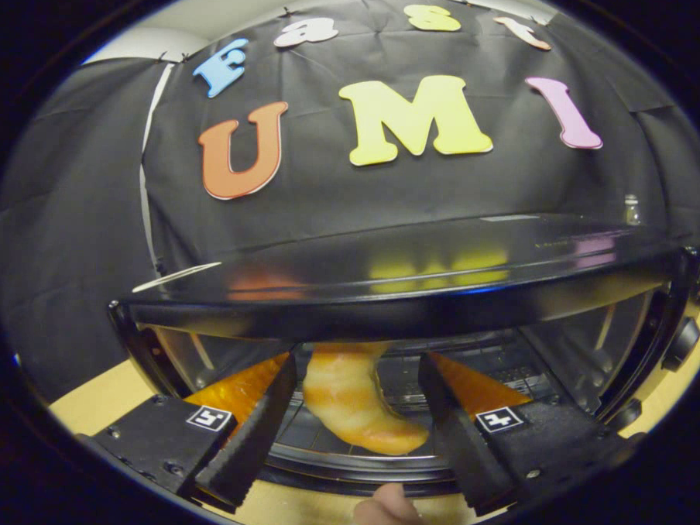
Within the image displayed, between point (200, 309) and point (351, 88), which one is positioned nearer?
point (200, 309)

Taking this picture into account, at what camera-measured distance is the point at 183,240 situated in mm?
685

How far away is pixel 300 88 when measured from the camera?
54.1 centimetres

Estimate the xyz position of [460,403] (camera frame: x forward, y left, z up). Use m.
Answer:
(0.083, -0.047, -0.069)

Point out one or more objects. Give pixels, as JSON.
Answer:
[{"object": "croissant", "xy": [352, 403]}, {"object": "oven knobs", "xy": [684, 342]}, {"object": "wire rack", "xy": [403, 379]}]

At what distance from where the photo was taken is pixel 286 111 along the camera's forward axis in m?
0.559

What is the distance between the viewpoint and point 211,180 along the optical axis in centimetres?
63.7

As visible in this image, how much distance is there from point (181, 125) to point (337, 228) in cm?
78.8

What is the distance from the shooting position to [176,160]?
0.648 metres

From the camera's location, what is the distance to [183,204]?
2.193 ft

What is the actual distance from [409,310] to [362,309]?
14mm

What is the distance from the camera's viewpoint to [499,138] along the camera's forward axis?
458 millimetres

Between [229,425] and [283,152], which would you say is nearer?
[229,425]

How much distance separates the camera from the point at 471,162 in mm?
490

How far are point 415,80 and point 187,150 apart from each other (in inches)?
30.48

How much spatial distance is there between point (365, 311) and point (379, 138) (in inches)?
23.07

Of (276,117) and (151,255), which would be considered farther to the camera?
(151,255)

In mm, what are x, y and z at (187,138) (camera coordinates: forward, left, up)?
(641, 588, 503)
